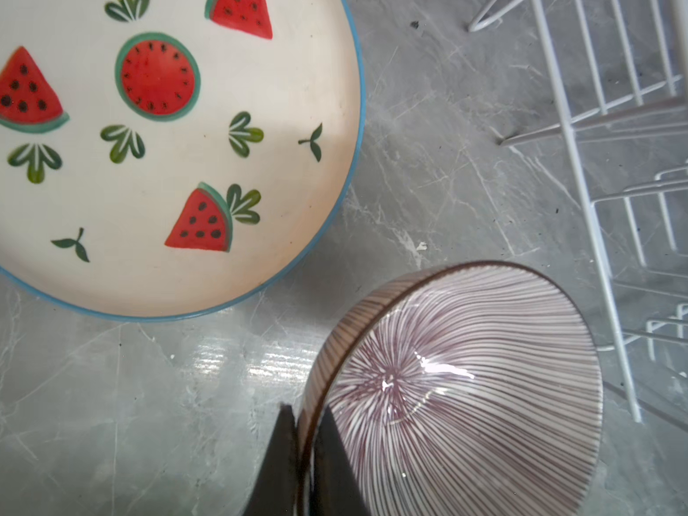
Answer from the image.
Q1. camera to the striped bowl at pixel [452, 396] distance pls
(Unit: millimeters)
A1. 143

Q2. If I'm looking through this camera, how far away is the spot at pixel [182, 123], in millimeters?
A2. 143

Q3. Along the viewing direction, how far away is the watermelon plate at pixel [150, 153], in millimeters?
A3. 139

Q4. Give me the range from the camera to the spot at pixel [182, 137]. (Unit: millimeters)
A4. 143

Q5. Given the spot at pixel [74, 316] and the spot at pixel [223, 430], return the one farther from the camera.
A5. spot at pixel [223, 430]

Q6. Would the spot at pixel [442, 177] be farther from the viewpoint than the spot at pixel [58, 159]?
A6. yes

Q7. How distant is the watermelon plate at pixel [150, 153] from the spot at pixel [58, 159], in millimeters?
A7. 42

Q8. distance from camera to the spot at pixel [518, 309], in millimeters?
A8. 123

